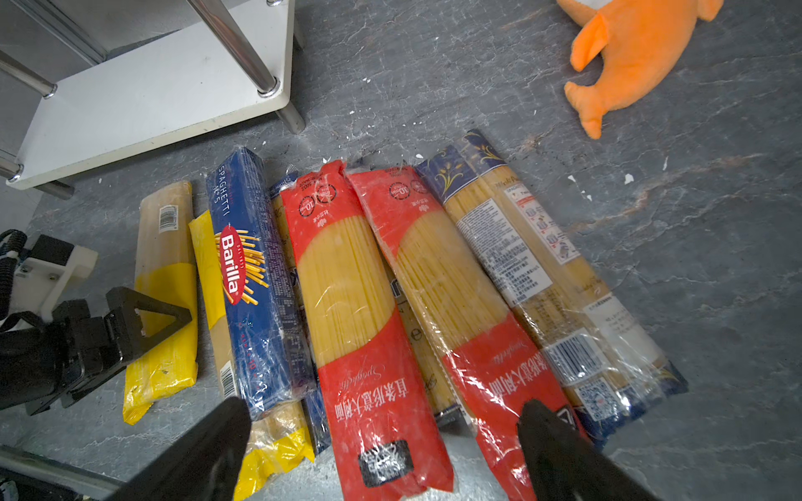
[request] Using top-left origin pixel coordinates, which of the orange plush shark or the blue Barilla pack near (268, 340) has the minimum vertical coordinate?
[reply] the orange plush shark
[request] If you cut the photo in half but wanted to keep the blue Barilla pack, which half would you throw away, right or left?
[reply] right
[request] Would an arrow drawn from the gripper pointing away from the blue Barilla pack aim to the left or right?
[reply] right
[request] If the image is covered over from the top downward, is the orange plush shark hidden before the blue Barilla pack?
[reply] yes
